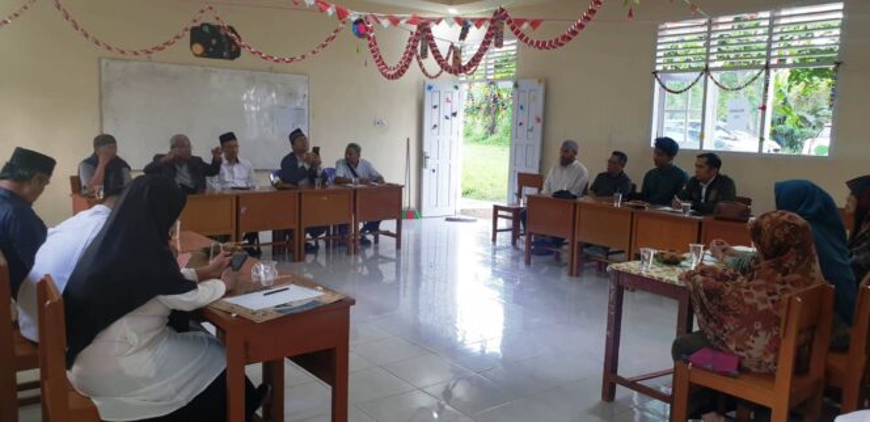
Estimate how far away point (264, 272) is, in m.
2.639
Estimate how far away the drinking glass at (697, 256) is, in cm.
319.1
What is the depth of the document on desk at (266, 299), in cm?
240.4
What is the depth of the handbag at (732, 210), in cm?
502.1
